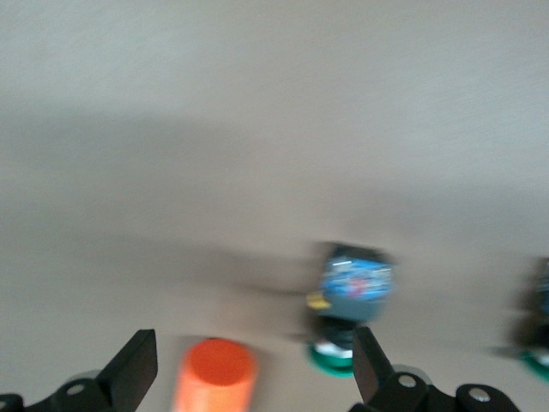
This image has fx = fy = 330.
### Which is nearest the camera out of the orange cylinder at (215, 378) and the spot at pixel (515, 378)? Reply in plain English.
Comparing the orange cylinder at (215, 378) and the spot at pixel (515, 378), the smaller distance from the camera belongs to the orange cylinder at (215, 378).

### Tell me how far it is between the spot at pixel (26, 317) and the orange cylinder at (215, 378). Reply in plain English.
The straight-line distance between the spot at pixel (26, 317) and the orange cylinder at (215, 378) is 0.148 meters.

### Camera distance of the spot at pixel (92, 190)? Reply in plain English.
Measured from the camera, the spot at pixel (92, 190) is 0.212 meters away.

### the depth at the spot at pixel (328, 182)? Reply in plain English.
The camera is separated from the spot at pixel (328, 182) by 0.208 meters.

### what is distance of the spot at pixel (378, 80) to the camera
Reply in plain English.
The spot at pixel (378, 80) has a depth from the camera of 0.191 meters.

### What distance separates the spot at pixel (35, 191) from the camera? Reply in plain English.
Measured from the camera, the spot at pixel (35, 191) is 0.213 meters away.

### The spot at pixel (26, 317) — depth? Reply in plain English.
The distance between the camera and the spot at pixel (26, 317) comes out to 0.237 meters.

